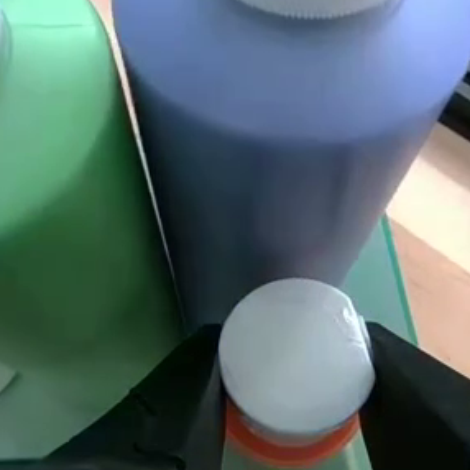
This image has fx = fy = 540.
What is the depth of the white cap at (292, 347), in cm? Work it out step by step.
Physical size ≈ 2.5 cm
Edge pixels: (276, 281), (315, 436)
Size in pixels = sqrt((315 - 276)^2 + (436 - 281)^2) = 160 px
Distance from the camera = focal length * physical size / size in pixels = 540 * 2.5 / 160 = 8.4 cm
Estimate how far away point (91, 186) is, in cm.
6.6
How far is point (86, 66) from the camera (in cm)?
6.1
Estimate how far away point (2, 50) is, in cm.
5.4
